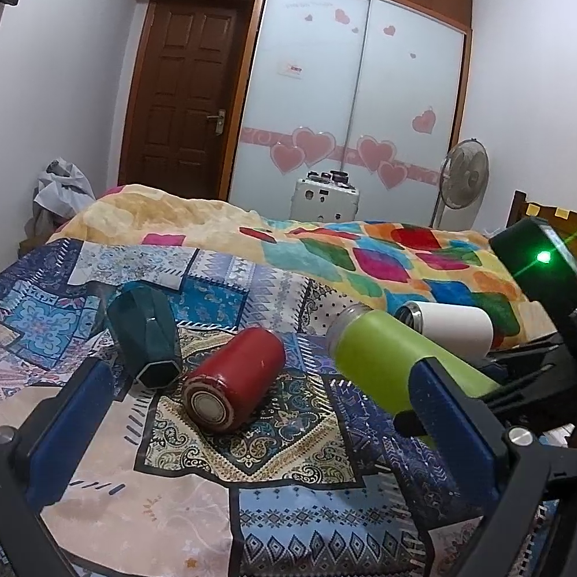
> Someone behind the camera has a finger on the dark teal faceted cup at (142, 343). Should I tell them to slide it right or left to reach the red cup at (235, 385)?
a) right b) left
a
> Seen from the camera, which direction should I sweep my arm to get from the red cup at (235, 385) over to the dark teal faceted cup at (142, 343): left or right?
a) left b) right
a
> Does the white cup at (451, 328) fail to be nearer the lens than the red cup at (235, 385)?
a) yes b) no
a
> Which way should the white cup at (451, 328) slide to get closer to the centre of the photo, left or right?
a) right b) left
b
